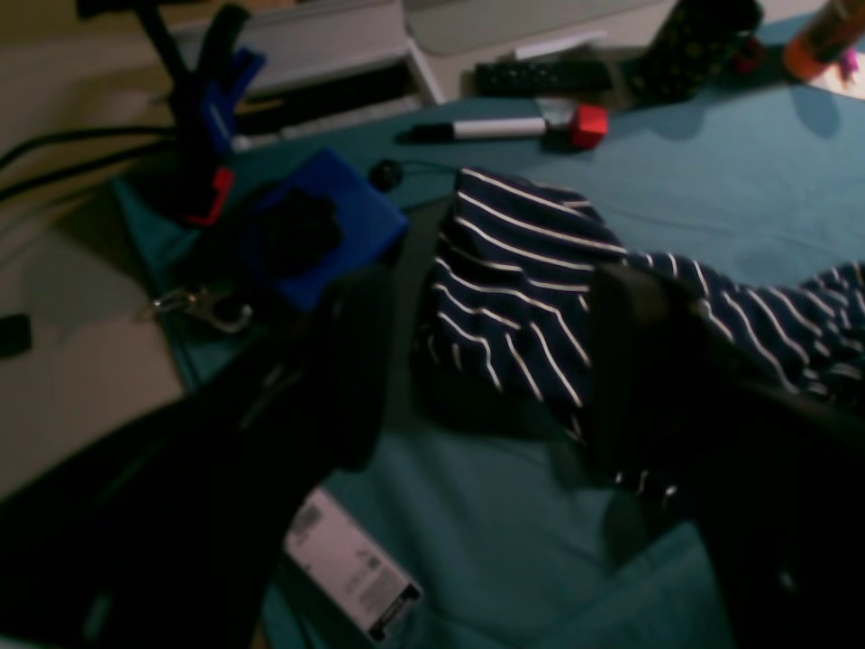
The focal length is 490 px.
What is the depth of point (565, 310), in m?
0.42
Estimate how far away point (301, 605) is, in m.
0.36
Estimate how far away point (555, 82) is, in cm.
50.9
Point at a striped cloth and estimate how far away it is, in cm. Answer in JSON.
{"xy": [854, 336], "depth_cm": 45.5}
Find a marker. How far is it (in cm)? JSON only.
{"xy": [530, 127], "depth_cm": 48.9}
